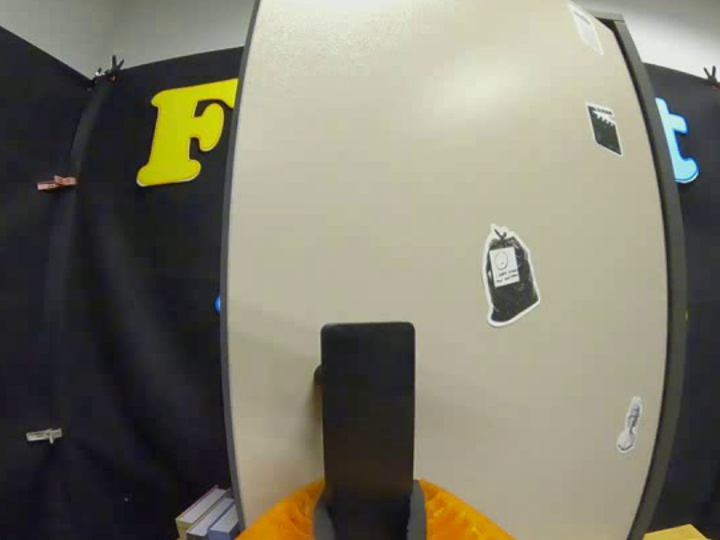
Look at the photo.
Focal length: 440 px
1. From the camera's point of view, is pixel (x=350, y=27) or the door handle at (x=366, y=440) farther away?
The farther one is pixel (x=350, y=27).
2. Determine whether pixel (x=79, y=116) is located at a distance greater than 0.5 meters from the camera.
yes
